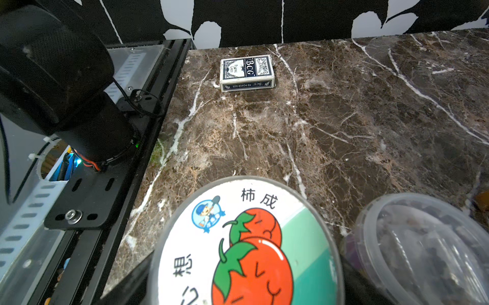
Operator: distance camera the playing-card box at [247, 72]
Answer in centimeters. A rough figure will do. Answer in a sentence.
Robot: The distance from the camera to the playing-card box at [247, 72] is 28 cm.
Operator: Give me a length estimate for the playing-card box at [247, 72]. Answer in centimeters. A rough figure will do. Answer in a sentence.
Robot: In the real world, the longest dimension of the playing-card box at [247, 72] is about 9 cm.
